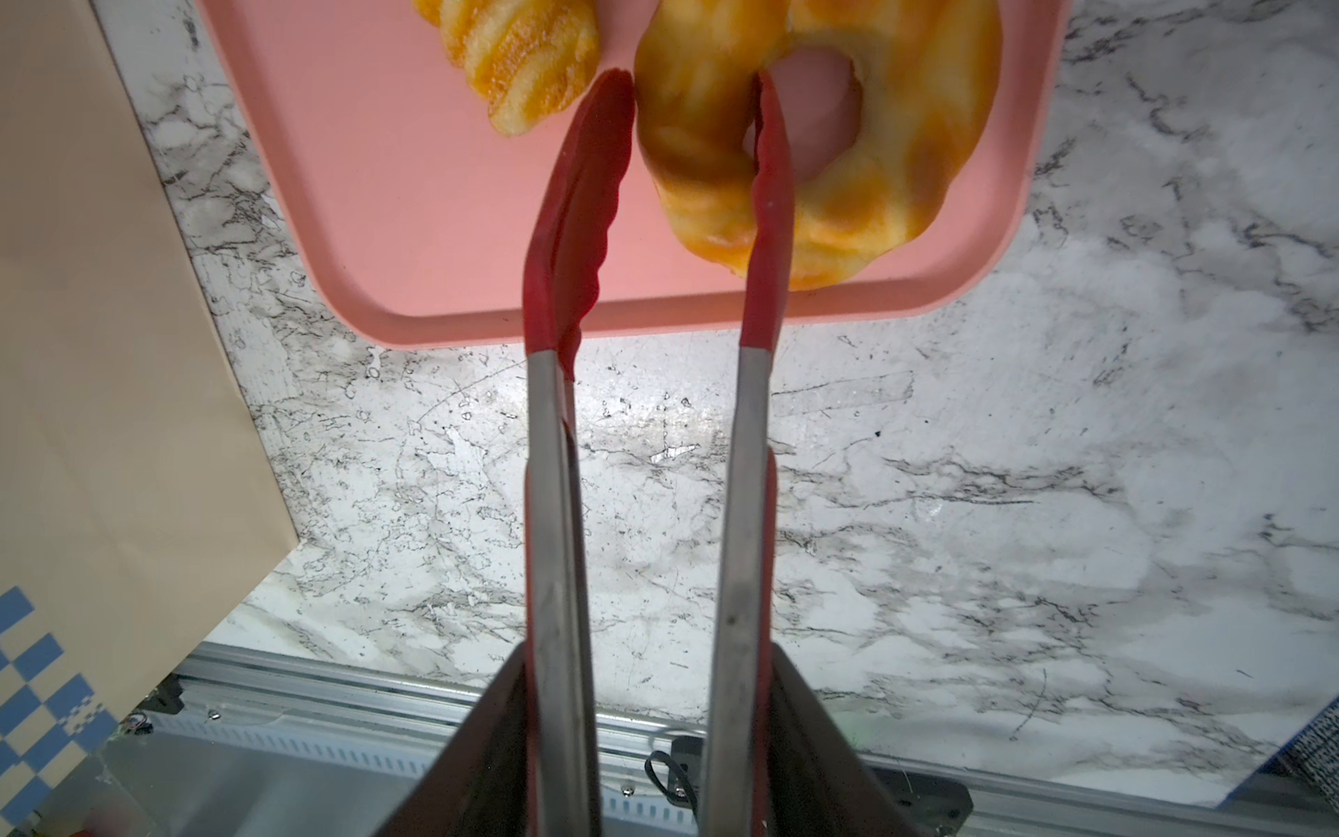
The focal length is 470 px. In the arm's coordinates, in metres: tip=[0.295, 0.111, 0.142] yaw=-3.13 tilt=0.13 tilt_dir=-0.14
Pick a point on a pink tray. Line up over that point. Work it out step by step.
Pink tray: pixel (406, 193)
Going straight down, the gripper lands at: (682, 389)
Gap right in the picture ~ -0.111 m
Gap up in the picture ~ 0.076 m
Picture right, in the arm's axes = (cos(yaw), sin(yaw)) = (cos(-3.13), sin(-3.13)) = (-1.000, -0.012)
Picture up, in the arm's axes = (-sin(yaw), cos(yaw)) = (0.012, -1.000)
Move = gap right * picture right + gap up * picture up = -0.111 * (-1.000, -0.012) + 0.076 * (0.012, -1.000) = (0.112, -0.075) m
Target = tip + move = (0.295, 0.111) + (0.112, -0.075) = (0.407, 0.036) m
Length of the move = sqrt(0.112**2 + (-0.075)**2) = 0.135 m
Lined up before moving (within 0.02 m)? 0.135 >= 0.02, so no
